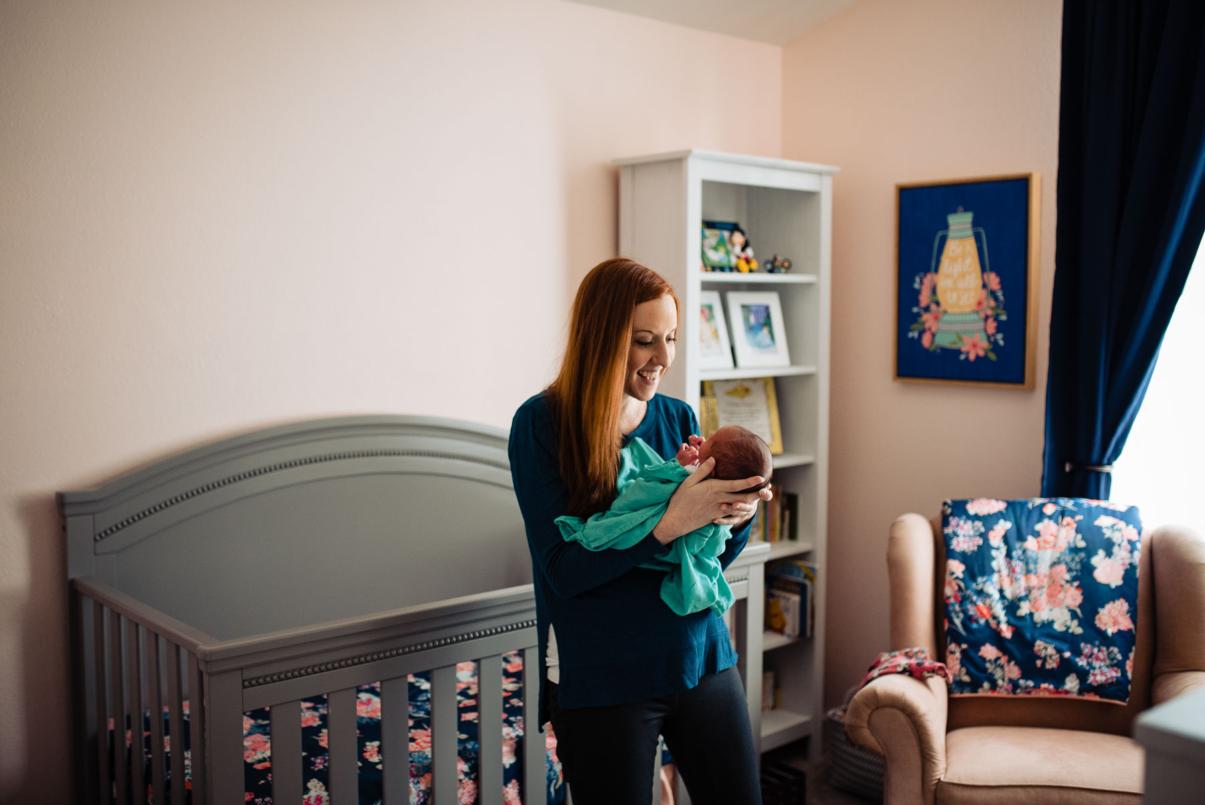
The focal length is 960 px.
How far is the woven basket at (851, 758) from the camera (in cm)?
290.6
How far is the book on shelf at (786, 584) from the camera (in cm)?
320.5
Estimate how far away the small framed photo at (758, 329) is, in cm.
312.3
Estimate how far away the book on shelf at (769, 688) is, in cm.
328.5
